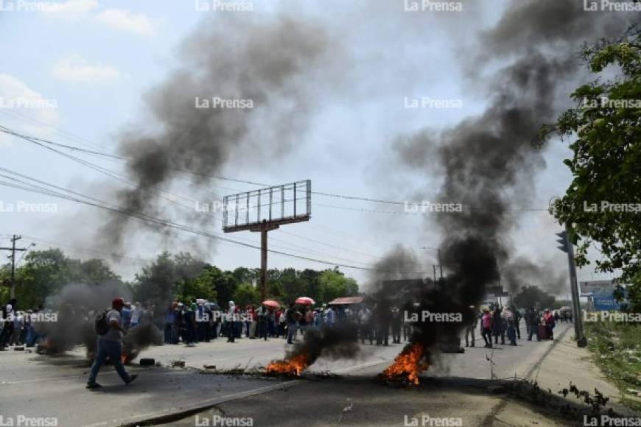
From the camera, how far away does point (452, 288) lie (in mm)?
10414

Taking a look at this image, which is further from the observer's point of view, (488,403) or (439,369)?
(439,369)

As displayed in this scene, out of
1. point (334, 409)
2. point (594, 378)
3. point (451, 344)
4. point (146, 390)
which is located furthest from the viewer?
point (594, 378)

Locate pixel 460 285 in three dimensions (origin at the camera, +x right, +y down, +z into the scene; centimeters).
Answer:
(293, 150, 1048)

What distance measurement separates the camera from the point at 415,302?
10383mm

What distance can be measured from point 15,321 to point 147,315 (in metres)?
5.66

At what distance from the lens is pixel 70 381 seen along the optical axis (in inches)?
363

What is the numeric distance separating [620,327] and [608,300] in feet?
30.3

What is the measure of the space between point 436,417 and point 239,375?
497 centimetres

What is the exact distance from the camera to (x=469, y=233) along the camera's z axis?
11.1 meters

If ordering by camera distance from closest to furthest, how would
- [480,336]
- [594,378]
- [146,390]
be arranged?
[146,390], [594,378], [480,336]

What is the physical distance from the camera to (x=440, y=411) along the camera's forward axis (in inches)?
264

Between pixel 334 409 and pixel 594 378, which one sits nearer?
pixel 334 409

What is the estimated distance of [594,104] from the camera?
18.4 feet

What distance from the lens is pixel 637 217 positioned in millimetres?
5855

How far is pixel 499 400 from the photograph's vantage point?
24.5 feet

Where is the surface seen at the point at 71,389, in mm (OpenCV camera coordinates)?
(-4133, 2933, 8359)

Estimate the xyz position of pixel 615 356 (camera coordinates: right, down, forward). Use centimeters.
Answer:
(1092, 530, 1861)

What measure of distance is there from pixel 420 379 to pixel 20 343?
1619 cm

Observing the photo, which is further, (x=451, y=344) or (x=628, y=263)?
(x=451, y=344)

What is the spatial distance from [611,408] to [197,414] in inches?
263

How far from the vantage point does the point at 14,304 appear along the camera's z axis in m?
16.9

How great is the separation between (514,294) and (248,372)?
11708mm
